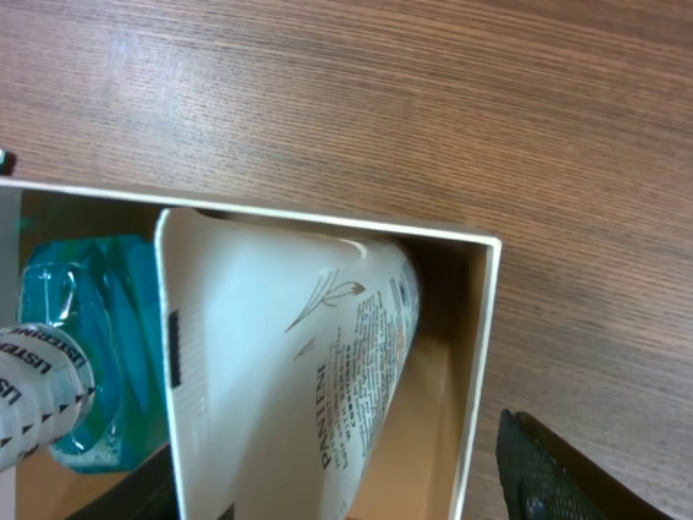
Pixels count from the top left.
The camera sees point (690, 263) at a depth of 9.1 in.
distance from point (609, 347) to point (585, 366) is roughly 0.7 in
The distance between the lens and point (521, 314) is 9.8 in.
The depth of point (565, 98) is 9.2 in.
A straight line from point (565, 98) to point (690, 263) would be 4.3 in long.
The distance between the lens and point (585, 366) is 9.7 in.
